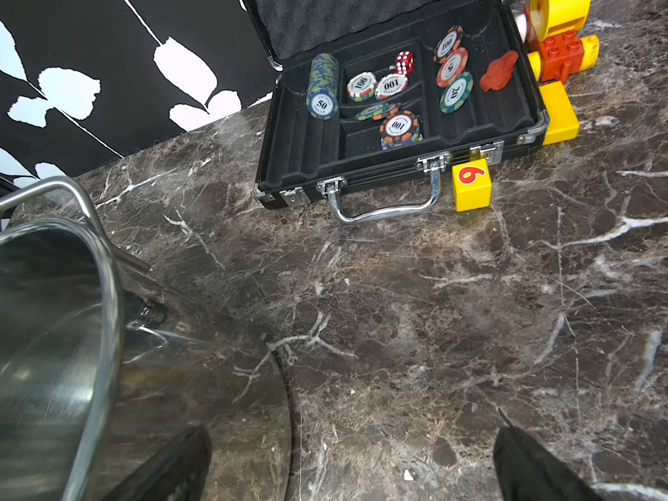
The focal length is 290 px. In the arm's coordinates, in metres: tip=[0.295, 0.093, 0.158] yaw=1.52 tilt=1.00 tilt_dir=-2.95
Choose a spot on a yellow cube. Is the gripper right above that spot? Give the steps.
Yellow cube: pixel (470, 174)
Where the gripper would land: (417, 440)
Offset right in the picture ≈ 0.067 m
Offset up in the picture ≈ 0.183 m
Picture right, in the arm's axes = (cos(yaw), sin(yaw)) = (cos(1.52), sin(1.52)) = (0.051, 0.999)
Picture up, in the arm's axes = (-sin(yaw), cos(yaw)) = (-0.999, 0.051)
Move = offset right · picture right + offset up · picture up = 0.067 · (0.051, 0.999) + 0.183 · (-0.999, 0.051) = (-0.179, 0.076) m
Goal = tip + move = (0.295, 0.093) + (-0.179, 0.076) = (0.116, 0.169) m
Distance to move = √((-0.179)² + 0.076²) = 0.194 m
Lined up (within 0.02 m)? 0.194 ≥ 0.02, so no
